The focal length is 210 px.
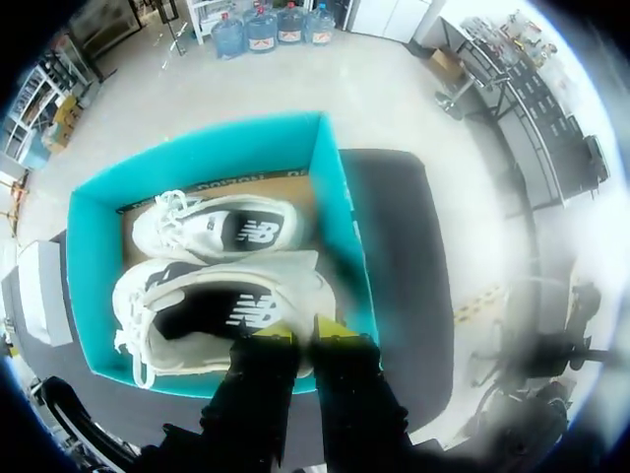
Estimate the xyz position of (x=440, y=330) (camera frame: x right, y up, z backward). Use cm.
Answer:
(27.7, -19.2, -34.2)

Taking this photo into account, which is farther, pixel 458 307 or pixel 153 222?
pixel 458 307

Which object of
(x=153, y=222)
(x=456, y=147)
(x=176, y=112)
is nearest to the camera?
(x=153, y=222)

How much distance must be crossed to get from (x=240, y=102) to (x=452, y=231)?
68.05 inches

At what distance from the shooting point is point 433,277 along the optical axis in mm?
352

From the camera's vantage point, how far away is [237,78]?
3.914ft

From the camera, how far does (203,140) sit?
0.649 feet

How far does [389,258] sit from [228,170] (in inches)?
11.84

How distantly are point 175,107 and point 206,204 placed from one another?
5.252ft

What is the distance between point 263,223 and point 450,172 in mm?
1597

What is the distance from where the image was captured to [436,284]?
1.153 feet

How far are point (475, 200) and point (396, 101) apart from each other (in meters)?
1.044

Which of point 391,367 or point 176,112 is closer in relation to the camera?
point 391,367

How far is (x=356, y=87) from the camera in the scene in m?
1.276

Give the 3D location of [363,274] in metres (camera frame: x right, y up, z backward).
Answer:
(0.050, -0.032, -0.182)

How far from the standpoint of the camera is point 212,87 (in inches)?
45.95

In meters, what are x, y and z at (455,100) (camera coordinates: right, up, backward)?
(1.444, 1.368, -1.309)

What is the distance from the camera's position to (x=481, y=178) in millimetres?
1330

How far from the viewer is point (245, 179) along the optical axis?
320 millimetres

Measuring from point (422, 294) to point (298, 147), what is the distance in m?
0.336

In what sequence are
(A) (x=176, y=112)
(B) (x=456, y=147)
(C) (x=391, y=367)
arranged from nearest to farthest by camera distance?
(C) (x=391, y=367)
(A) (x=176, y=112)
(B) (x=456, y=147)

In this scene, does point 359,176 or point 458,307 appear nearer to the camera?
point 359,176

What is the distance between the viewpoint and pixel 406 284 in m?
0.344
